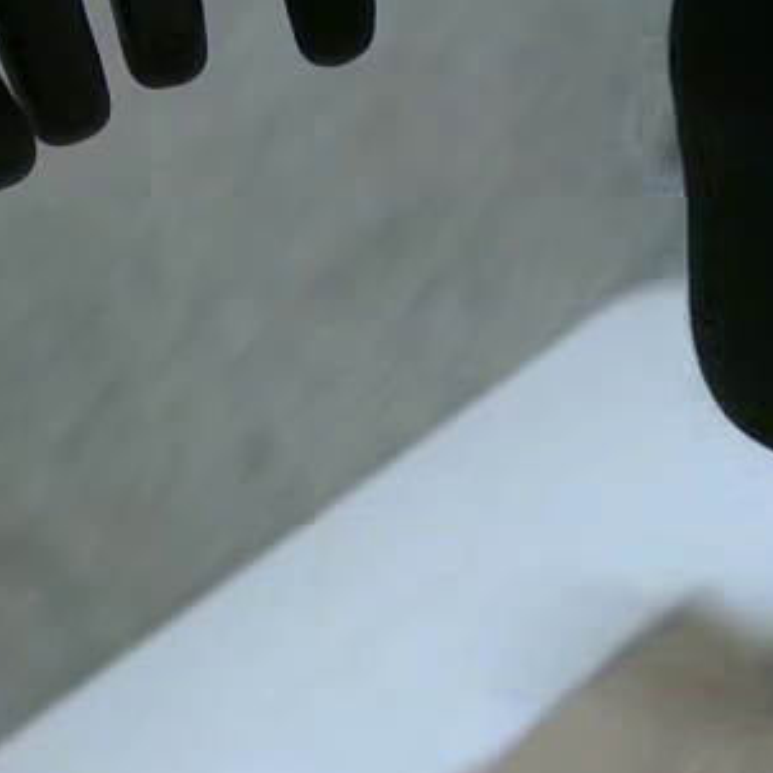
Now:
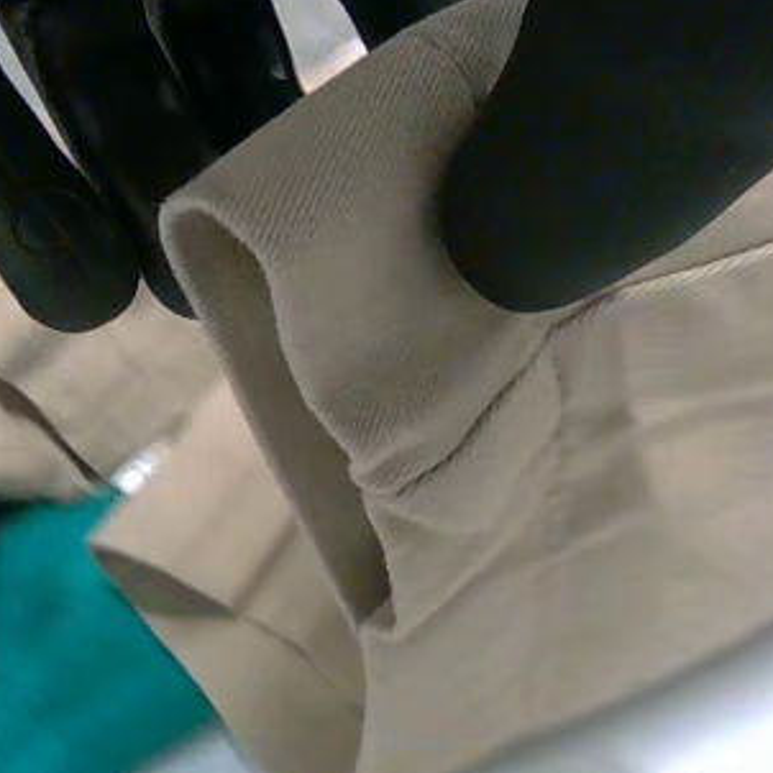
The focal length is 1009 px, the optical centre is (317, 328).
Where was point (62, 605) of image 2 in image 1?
out of view
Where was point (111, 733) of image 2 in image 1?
out of view
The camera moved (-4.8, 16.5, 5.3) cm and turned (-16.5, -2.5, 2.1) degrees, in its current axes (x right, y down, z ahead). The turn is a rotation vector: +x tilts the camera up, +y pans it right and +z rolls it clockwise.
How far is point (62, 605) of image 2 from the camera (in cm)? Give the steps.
In image 1: out of view, so can't triangulate
Depth ≈ 27.6 cm
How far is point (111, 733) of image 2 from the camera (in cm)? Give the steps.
In image 1: out of view, so can't triangulate
Depth ≈ 23.4 cm
